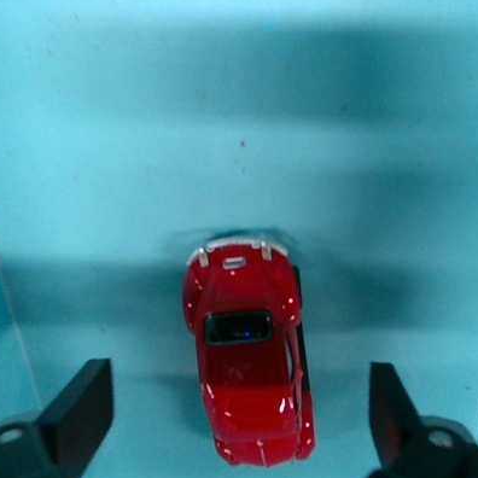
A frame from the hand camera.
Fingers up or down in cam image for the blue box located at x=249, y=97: up
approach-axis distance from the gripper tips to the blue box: 2 centimetres
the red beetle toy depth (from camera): 16 centimetres
